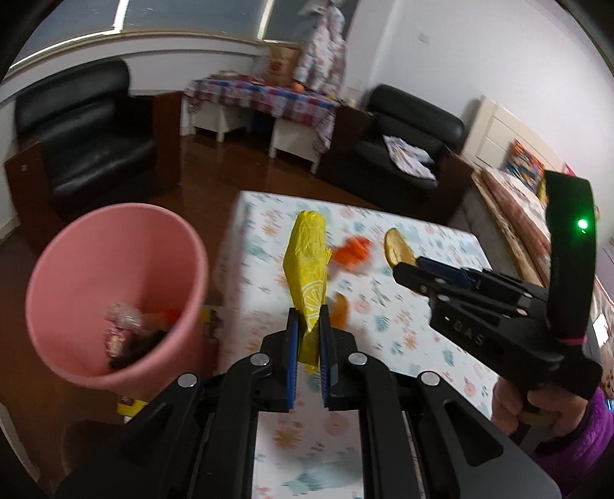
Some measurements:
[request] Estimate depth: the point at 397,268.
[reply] 185 millimetres.
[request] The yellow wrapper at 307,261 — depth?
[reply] 130 millimetres.
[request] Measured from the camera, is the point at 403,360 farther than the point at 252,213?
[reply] No.
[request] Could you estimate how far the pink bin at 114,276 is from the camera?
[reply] 267 millimetres.
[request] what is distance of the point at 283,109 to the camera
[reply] 1373 millimetres.
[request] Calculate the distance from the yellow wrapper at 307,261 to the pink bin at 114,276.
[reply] 323 millimetres.
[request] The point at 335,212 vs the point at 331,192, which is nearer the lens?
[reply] The point at 335,212.
